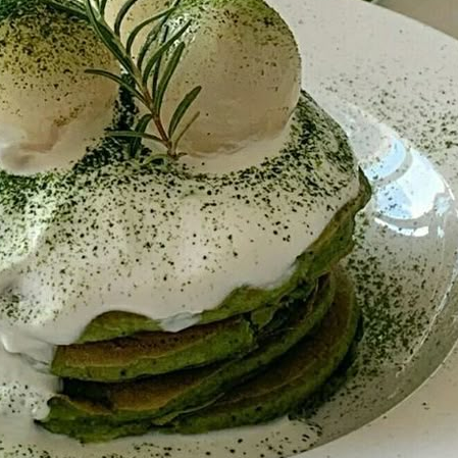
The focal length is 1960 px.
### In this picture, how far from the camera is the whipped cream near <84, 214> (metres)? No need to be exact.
0.39 m

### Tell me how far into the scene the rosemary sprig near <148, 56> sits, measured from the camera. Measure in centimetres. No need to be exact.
42 cm

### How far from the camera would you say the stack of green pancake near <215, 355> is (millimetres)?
395 mm

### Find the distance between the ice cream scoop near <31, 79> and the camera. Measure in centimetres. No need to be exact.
40 cm

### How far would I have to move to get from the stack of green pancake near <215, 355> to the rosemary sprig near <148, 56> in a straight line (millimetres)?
65 mm

